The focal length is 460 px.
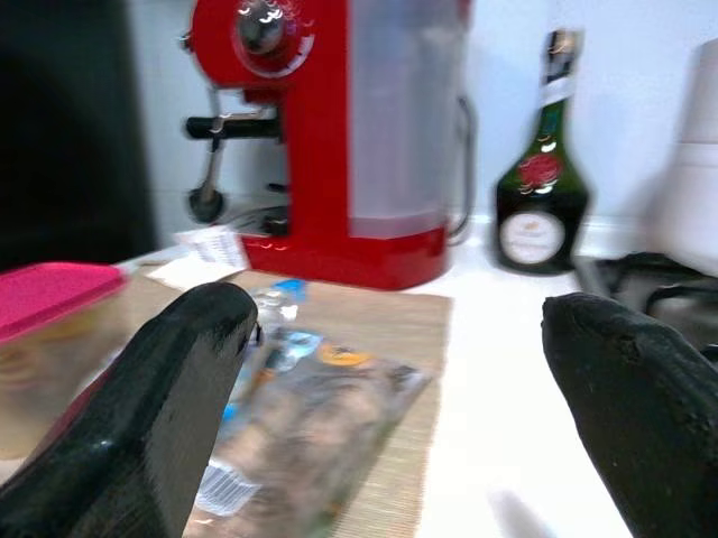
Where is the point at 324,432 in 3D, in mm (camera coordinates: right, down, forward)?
(-15, 71, 192)

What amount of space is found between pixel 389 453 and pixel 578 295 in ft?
0.458

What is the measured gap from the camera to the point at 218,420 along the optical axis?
0.085 meters

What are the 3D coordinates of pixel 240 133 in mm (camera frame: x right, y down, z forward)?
(-126, -138, 480)

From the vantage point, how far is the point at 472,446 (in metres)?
0.214

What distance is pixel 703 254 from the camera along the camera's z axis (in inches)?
12.57

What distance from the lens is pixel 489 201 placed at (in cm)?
54.3

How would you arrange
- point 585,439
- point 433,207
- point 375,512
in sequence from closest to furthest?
point 585,439 < point 375,512 < point 433,207

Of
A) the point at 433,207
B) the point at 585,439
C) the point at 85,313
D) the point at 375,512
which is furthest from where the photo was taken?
the point at 433,207

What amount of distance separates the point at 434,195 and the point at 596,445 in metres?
0.361

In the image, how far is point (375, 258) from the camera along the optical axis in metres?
0.409

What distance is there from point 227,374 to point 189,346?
21 millimetres

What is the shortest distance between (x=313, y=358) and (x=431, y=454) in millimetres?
75

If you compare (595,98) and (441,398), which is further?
(595,98)

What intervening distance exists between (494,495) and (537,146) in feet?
1.166

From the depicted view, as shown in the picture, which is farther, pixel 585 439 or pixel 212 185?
pixel 212 185

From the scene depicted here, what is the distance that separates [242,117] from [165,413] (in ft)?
1.501

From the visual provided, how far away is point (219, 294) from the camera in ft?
0.294

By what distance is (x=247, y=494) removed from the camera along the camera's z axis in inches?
6.16

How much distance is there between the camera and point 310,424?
0.193 meters

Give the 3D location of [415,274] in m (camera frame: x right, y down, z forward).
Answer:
(0.053, 0.010, 0.427)

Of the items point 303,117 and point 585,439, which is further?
point 303,117

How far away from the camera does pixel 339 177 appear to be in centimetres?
39.7
